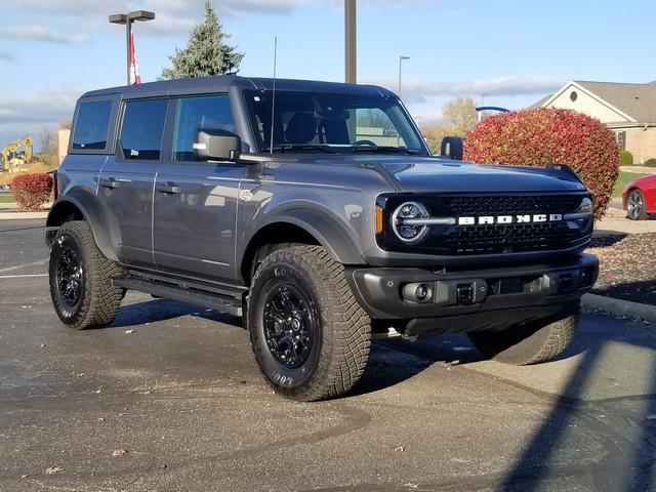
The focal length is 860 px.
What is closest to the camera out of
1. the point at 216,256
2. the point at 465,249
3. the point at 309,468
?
the point at 309,468

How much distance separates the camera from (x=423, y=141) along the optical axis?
6781 mm

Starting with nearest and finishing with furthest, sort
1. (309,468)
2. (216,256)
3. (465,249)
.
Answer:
1. (309,468)
2. (465,249)
3. (216,256)

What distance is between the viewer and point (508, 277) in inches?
200

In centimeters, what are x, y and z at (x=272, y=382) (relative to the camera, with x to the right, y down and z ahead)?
(-35, 86, 539)

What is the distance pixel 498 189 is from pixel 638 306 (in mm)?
3541

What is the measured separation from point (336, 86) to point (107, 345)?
278 cm

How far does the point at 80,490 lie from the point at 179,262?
8.85 feet

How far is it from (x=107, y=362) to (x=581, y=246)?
11.4 ft

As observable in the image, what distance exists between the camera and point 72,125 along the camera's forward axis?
798 cm

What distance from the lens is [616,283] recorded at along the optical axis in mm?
9492

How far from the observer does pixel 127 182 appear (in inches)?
269

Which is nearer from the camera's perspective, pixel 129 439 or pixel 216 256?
pixel 129 439

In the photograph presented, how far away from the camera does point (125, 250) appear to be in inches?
273

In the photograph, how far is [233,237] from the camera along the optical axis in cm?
576

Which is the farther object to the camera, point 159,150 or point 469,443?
point 159,150

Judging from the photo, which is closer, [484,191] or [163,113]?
[484,191]

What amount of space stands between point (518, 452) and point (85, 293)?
427 cm

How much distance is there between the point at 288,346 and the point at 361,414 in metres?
0.66

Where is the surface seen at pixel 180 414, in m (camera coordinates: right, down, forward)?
(-0.86, 0.98, 5.00)

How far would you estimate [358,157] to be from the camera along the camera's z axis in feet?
19.2

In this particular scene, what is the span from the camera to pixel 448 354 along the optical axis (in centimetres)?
675

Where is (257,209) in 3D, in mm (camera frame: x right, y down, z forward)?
(-453, -235, 5539)
